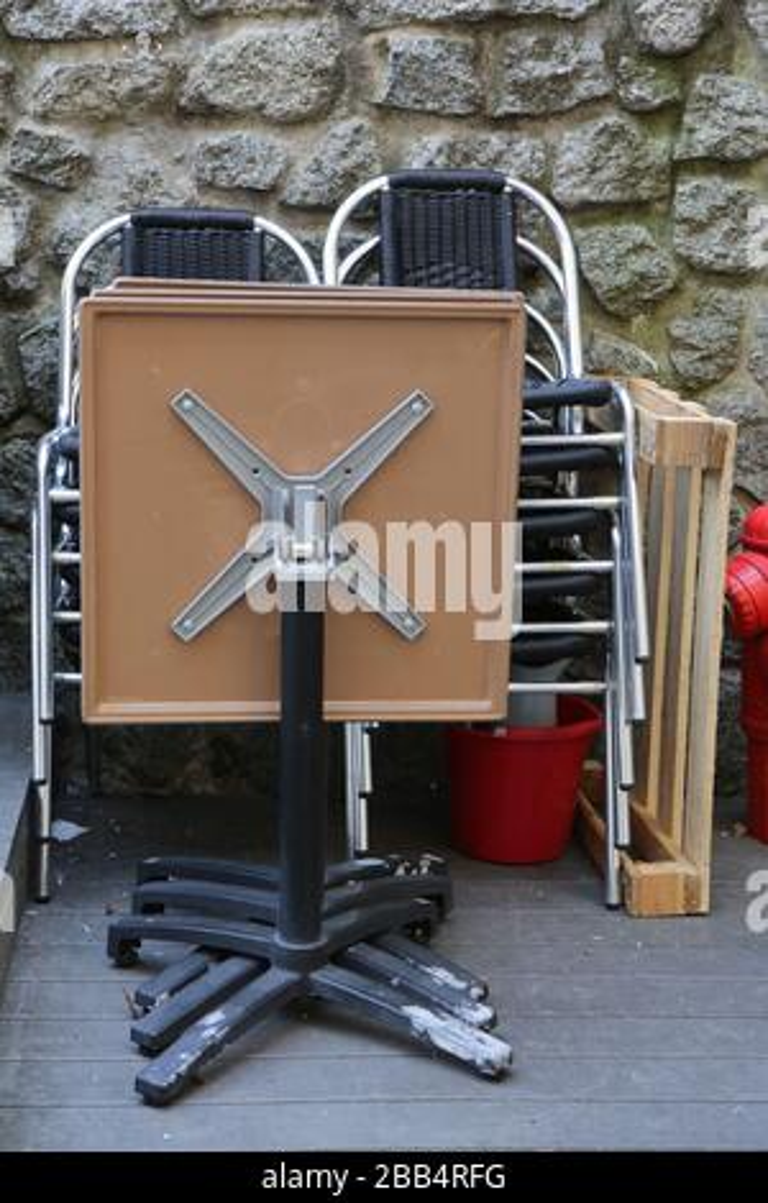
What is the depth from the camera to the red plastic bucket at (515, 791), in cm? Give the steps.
Edges: (560, 696), (560, 856)
Actual size across the line of sight ≈ 29.0 cm
Apparent size = 856 − 696 = 160 px
Focal length ≈ 1700 px
Distance from the camera = focal length × actual size / apparent size = 1700 × 29.0 / 160 = 308.1 cm
